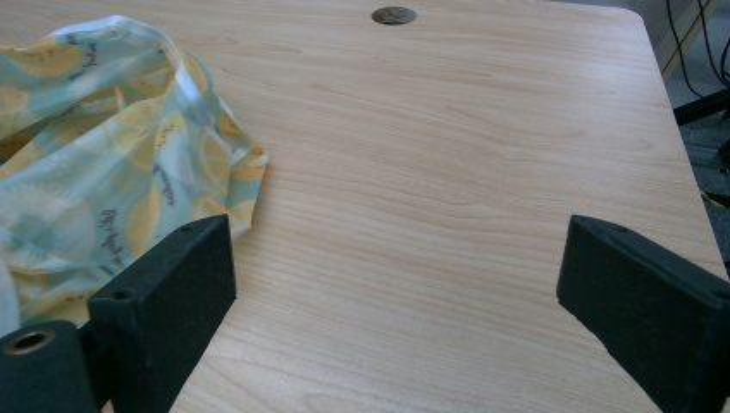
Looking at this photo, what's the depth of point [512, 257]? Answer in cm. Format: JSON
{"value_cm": 19.7}
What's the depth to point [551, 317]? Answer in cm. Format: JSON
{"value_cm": 17.5}
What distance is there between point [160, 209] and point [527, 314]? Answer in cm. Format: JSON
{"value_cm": 17.9}
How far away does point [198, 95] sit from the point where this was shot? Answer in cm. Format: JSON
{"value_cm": 20.4}
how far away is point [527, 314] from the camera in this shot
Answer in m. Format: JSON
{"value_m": 0.177}
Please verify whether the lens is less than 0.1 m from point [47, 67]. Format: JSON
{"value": false}
